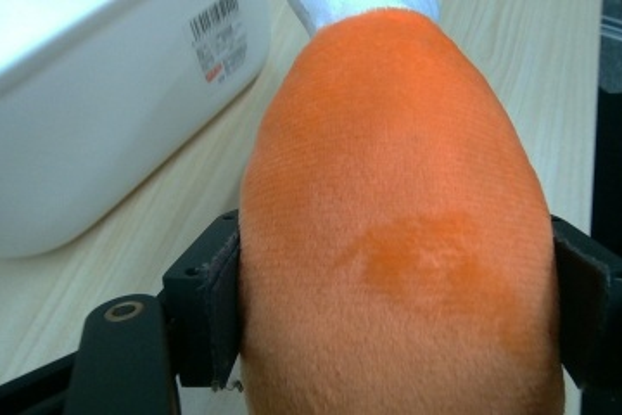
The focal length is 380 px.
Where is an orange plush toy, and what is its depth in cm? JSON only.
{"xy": [399, 275], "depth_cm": 5.8}
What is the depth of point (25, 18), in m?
0.097
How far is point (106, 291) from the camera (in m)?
0.159
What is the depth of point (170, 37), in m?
0.132
